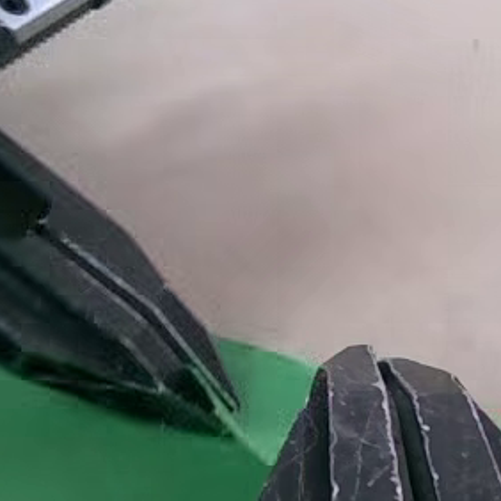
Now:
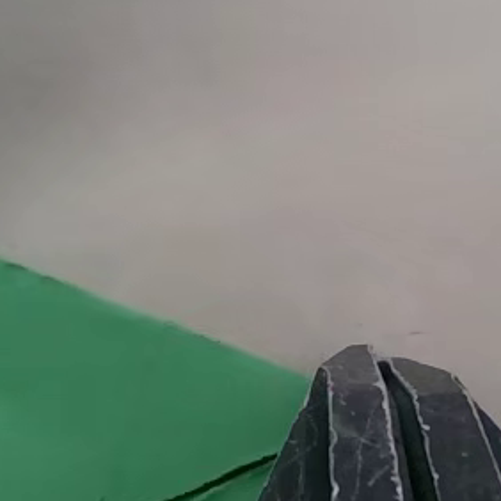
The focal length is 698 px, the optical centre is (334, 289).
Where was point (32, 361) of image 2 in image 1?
hidden
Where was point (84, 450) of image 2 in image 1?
out of view
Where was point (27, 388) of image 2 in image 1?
out of view
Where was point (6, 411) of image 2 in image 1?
out of view
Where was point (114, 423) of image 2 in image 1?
out of view
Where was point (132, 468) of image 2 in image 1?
out of view
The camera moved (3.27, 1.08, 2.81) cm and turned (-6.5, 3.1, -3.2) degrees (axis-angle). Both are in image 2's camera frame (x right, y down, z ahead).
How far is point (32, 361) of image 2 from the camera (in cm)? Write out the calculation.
Match in image 1: hidden, so can't triangulate
Depth by eye ≈ 10.0 cm
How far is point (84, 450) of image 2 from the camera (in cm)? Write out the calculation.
Match in image 1: out of view, so can't triangulate
Depth by eye ≈ 9.4 cm
